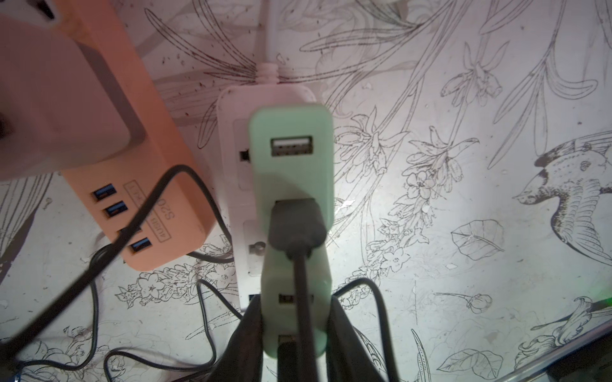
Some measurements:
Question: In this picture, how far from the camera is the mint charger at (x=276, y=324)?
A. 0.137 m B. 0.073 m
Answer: B. 0.073 m

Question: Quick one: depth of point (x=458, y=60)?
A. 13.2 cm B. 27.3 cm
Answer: A. 13.2 cm

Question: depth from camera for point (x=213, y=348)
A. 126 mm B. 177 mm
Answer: B. 177 mm

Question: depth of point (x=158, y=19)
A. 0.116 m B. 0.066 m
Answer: A. 0.116 m

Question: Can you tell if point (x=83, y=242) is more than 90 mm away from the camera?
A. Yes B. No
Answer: A. Yes

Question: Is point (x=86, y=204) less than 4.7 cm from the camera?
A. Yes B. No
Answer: B. No

